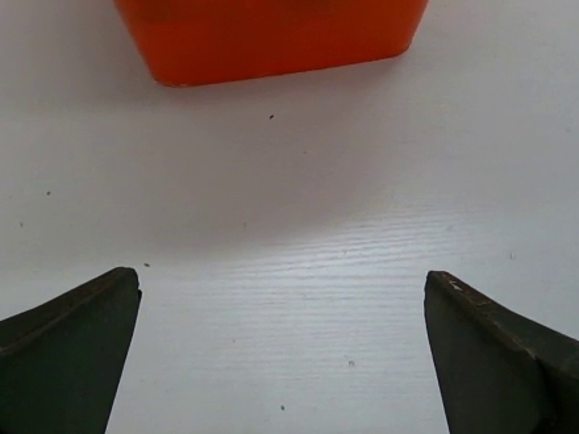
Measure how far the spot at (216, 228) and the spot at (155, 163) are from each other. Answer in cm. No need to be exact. About 7 cm
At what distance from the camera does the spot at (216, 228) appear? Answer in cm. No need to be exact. About 38 cm
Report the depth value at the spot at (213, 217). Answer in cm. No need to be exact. About 38 cm
